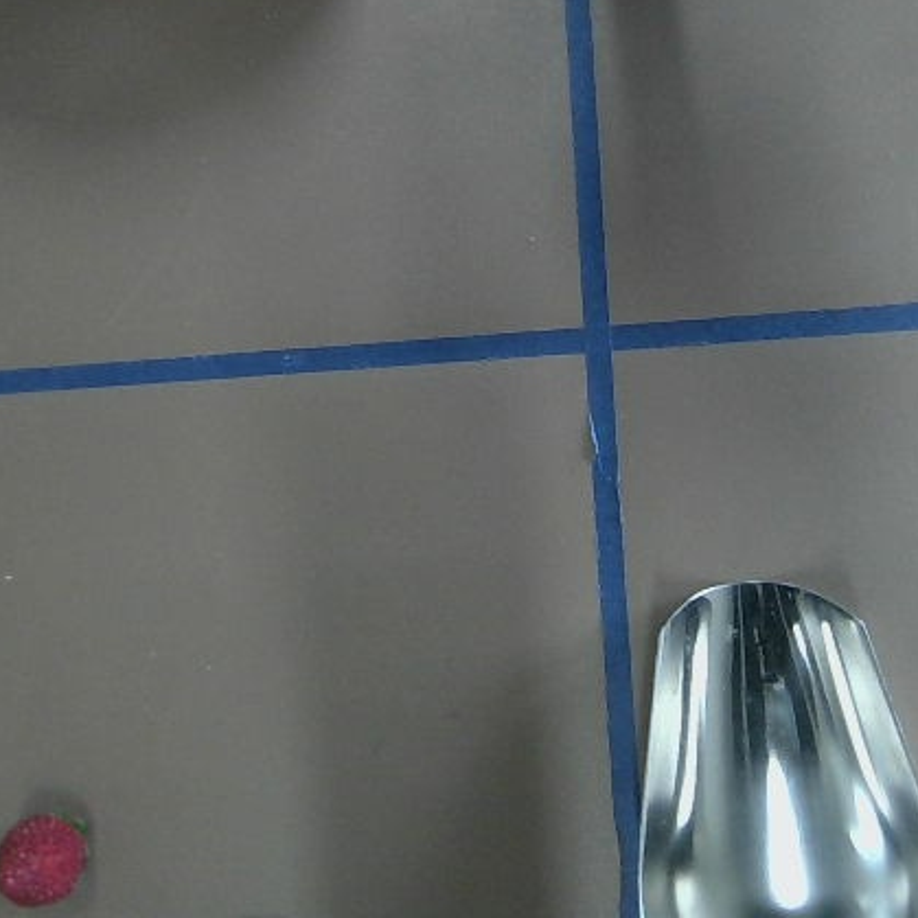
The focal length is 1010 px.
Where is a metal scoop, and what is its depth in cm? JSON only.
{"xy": [783, 798], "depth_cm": 34.7}
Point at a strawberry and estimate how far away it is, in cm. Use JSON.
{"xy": [42, 853], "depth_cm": 37.2}
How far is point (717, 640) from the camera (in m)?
0.365
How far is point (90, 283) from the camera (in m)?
0.417
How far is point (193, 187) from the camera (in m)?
0.416
